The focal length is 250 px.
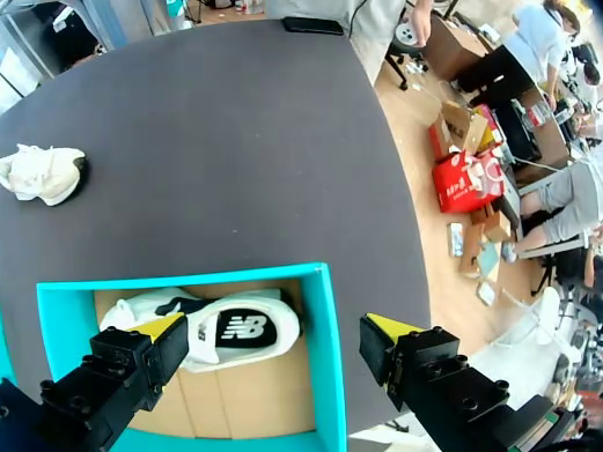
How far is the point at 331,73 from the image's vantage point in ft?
1.549

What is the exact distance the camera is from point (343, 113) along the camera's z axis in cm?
45.0

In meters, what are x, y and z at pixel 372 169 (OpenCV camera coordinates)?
(0.132, -0.104, 0.433)

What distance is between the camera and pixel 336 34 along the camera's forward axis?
511 mm

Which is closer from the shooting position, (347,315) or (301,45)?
(347,315)

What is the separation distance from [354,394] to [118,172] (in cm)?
58.0

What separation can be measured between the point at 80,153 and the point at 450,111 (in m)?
1.743

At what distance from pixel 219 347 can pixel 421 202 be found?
1.385m

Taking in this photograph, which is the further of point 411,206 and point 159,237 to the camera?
point 411,206

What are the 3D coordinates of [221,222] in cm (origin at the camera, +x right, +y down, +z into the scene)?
(-12.3, -0.5, 36.6)

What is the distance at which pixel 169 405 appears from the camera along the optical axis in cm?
28.0

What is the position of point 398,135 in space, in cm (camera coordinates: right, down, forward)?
(63.7, -57.3, 141.7)

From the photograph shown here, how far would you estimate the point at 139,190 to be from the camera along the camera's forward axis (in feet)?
1.151

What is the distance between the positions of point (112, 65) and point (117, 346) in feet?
2.348

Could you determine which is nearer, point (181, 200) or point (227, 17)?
point (181, 200)

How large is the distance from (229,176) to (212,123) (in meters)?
0.117

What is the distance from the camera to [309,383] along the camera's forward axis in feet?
1.095

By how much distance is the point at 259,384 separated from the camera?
0.319m

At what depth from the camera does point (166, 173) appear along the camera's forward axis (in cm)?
36.5

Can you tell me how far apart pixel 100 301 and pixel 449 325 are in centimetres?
165.2

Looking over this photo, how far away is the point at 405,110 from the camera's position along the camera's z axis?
1.484 m

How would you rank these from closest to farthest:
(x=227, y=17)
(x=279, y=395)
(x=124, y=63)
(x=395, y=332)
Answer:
(x=395, y=332) < (x=279, y=395) < (x=124, y=63) < (x=227, y=17)

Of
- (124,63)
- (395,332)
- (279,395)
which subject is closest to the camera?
(395,332)
